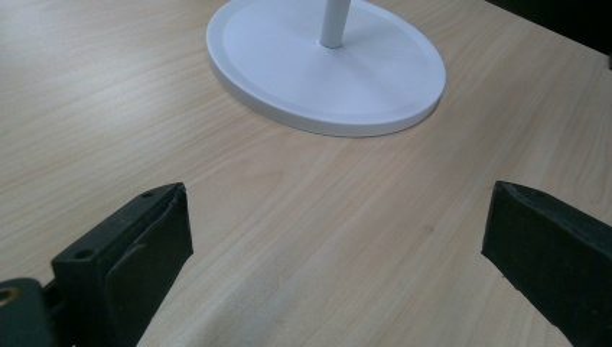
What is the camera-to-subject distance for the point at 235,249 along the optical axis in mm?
155

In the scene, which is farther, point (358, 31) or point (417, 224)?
point (358, 31)

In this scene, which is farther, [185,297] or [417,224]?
[417,224]

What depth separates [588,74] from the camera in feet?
1.116

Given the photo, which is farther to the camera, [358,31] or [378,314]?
[358,31]

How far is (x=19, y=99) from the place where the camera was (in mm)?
191

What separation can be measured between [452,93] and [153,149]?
24.2cm

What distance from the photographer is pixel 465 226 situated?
18.7 centimetres

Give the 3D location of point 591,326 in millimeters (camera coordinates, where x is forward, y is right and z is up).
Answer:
(61, 57, -30)

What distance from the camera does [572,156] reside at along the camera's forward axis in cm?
24.5

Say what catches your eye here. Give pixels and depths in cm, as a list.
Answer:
- wooden table [108, 87]: 21.0 cm

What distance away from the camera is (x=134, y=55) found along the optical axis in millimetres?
234

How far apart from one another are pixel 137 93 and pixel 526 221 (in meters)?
0.224

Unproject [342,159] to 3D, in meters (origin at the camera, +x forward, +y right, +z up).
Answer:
(0.203, 0.025, 0.009)

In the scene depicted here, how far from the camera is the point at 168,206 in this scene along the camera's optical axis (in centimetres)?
8.0

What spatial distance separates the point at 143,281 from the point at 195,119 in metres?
0.152

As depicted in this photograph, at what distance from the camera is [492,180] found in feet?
0.704

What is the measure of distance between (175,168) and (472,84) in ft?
0.870
